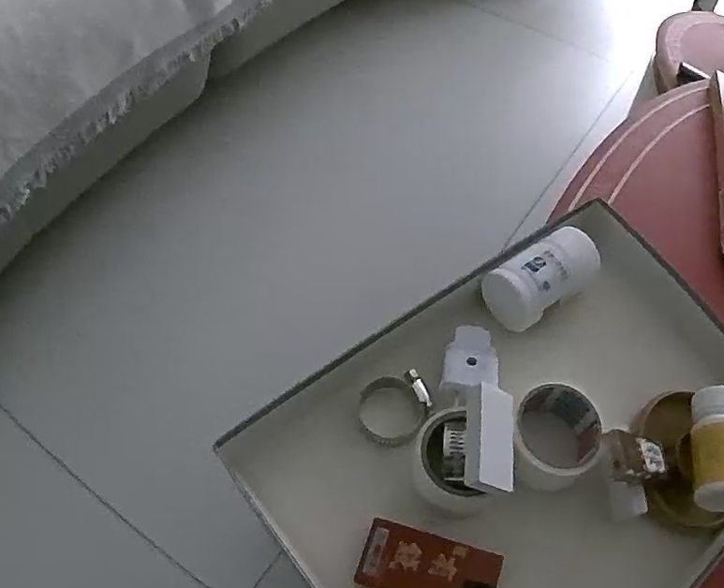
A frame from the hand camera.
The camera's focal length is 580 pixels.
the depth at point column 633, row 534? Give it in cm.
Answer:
Somewhere near 26.5 centimetres.
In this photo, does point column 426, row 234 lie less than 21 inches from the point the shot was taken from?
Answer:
No
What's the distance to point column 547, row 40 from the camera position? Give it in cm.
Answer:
136.4 centimetres.
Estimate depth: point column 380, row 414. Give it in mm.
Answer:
It's about 301 millimetres away.
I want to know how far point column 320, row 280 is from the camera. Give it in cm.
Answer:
About 89.6 centimetres.
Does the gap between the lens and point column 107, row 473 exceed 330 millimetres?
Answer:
Yes
